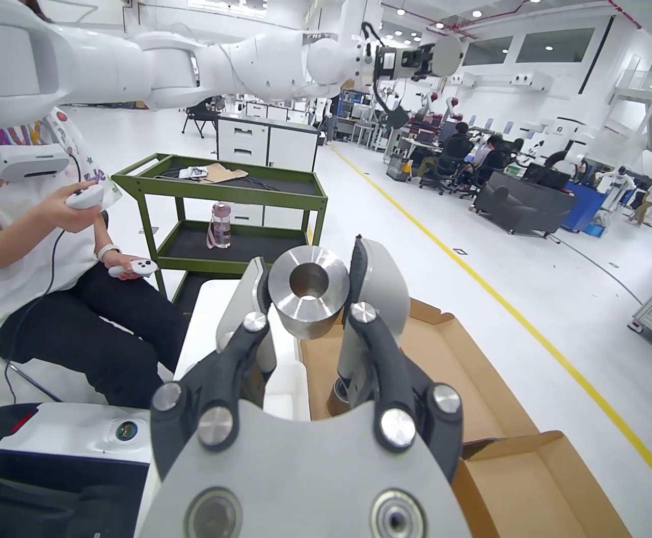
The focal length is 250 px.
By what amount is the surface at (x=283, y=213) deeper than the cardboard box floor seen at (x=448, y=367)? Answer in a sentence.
In this image, the surface at (x=283, y=213) is behind the cardboard box floor seen at (x=448, y=367) by roughly 1.58 meters.
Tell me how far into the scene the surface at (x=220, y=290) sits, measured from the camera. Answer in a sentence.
The depth of the surface at (x=220, y=290) is 0.68 meters.
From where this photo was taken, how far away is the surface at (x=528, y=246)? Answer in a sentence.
The surface at (x=528, y=246) is at a depth of 2.77 meters.
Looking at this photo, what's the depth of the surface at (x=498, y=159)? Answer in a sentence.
Relative to the camera, the surface at (x=498, y=159) sits at a depth of 3.44 meters.
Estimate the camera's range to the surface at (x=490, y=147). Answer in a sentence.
The surface at (x=490, y=147) lies at roughly 3.59 meters from the camera.
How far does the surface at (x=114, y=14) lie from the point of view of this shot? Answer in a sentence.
The camera is separated from the surface at (x=114, y=14) by 4.79 meters.
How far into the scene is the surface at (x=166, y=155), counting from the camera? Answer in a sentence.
The surface at (x=166, y=155) has a depth from the camera of 1.04 meters.
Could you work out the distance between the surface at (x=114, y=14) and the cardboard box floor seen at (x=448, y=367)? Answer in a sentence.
Taking depth into account, the surface at (x=114, y=14) and the cardboard box floor seen at (x=448, y=367) are 8.55 meters apart.
